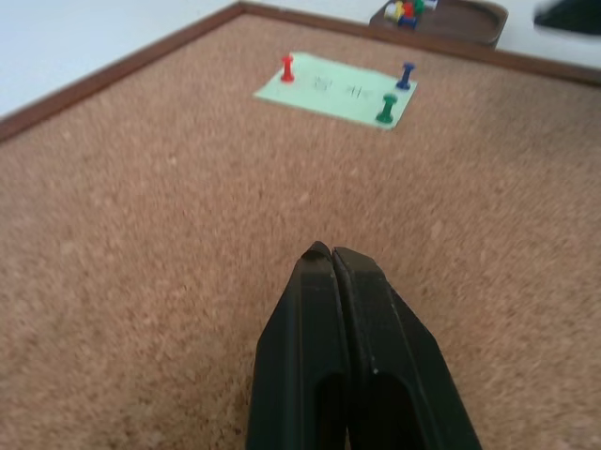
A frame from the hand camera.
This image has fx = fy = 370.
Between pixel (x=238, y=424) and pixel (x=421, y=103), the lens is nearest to pixel (x=238, y=424).
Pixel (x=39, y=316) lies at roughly 11.1 cm from the camera.
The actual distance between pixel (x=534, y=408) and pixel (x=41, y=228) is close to 16.9 cm.
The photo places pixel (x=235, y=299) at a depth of 11.4 cm.
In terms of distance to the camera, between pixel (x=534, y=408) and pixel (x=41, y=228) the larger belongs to pixel (x=41, y=228).
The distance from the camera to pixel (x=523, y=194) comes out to 14.4 cm.
